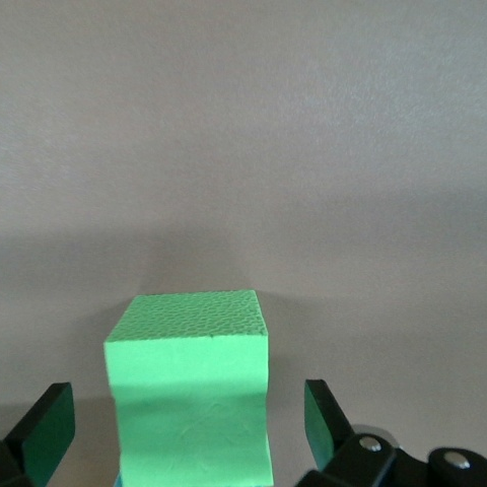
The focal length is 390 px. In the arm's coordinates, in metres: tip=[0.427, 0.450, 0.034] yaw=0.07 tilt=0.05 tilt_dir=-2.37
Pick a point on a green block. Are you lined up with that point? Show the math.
Green block: at (190, 380)
Spot straight below the gripper: (189, 388)
Gap right in the picture ≈ 0.002 m
Gap up in the picture ≈ 0.017 m
Picture right, in the arm's axes = (cos(yaw), sin(yaw)) = (cos(0.07), sin(0.07)) = (0.998, 0.070)
Picture up, in the arm's axes = (-sin(yaw), cos(yaw)) = (-0.070, 0.998)
Move = gap right · picture right + gap up · picture up = 0.002 · (0.998, 0.070) + 0.017 · (-0.070, 0.998) = (0.001, 0.017) m
Goal = tip + move = (0.427, 0.450) + (0.001, 0.017) = (0.428, 0.467) m
Distance to move = √(0.001² + 0.017²) = 0.017 m
Lined up (within 0.02 m)? 0.017 < 0.02, so yes
